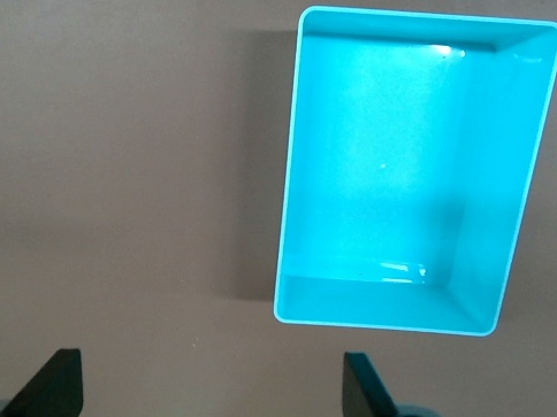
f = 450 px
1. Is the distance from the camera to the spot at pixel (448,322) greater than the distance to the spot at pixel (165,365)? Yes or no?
no
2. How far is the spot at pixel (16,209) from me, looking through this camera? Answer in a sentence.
The spot at pixel (16,209) appears at a camera distance of 0.541 meters.
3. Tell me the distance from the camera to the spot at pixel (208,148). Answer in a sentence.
The spot at pixel (208,148) is at a depth of 0.530 meters.
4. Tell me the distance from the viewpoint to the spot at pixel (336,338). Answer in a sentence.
The spot at pixel (336,338) appears at a camera distance of 0.606 meters.
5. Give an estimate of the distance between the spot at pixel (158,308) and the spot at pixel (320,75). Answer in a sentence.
The vector from the spot at pixel (158,308) to the spot at pixel (320,75) has a length of 0.361 meters.
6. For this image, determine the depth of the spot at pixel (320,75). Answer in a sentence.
Along the camera's viewing axis, the spot at pixel (320,75) is 0.512 meters out.
